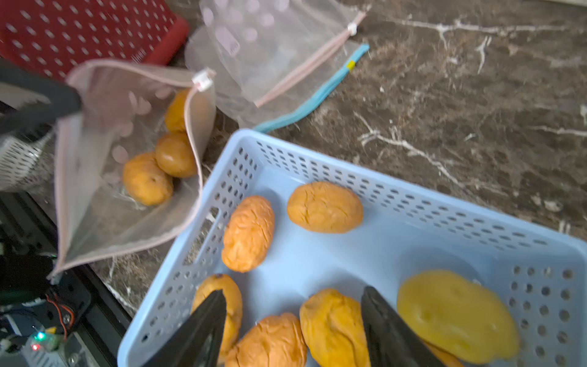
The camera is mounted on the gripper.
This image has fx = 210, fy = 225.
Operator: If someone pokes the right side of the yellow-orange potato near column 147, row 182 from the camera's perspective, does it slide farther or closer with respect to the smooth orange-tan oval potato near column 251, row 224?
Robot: farther
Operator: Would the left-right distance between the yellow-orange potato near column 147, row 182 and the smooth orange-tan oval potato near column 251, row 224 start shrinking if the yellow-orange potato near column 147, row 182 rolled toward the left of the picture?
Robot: no
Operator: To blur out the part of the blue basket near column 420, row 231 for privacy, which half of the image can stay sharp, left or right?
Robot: left
